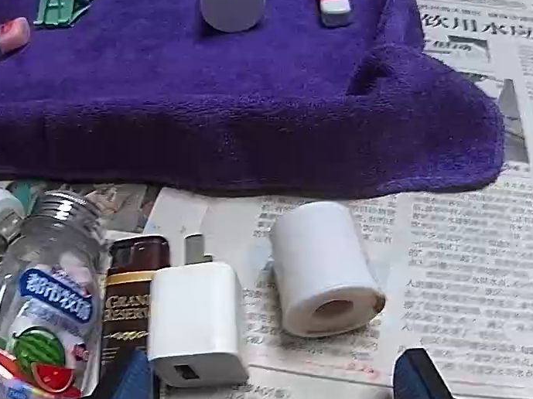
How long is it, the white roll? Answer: 4.1 centimeters
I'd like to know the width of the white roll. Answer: 2.8 centimeters
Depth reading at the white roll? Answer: 13.0 centimeters
